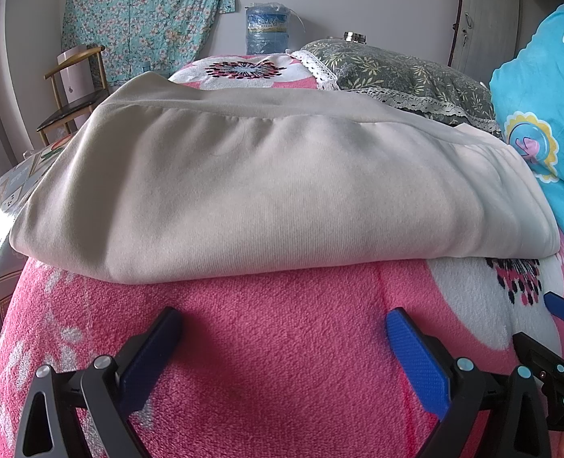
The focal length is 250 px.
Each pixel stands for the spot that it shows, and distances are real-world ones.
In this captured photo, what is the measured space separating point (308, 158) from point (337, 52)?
0.951ft

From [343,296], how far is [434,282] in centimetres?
5.5

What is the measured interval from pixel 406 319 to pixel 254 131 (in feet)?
0.405

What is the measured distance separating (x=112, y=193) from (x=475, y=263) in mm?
221

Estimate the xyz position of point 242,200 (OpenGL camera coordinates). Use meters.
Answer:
(-0.017, 0.012, -0.106)

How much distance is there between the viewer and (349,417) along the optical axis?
0.246ft

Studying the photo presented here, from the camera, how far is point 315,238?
0.102 metres

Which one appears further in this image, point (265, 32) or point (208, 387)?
point (265, 32)

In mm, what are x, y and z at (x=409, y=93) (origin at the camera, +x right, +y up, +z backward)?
(172, 186, -267)

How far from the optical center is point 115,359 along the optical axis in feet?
0.193

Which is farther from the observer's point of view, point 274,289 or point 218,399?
point 274,289

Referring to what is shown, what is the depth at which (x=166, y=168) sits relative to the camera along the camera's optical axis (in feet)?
0.382

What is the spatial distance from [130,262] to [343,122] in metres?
0.142

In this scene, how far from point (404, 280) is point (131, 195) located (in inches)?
5.86

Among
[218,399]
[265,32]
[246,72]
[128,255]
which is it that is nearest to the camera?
[218,399]

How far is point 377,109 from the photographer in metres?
0.183

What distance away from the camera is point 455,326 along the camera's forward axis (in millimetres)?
96

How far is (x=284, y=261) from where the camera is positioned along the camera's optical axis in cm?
10.6

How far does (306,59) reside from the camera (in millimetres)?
330

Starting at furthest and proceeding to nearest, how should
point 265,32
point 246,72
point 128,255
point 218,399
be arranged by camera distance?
point 265,32
point 246,72
point 128,255
point 218,399

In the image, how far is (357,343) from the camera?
0.098m

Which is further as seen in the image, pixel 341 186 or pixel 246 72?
pixel 246 72

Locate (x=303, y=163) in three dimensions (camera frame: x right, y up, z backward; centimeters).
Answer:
(1.0, 3.1, -11.6)
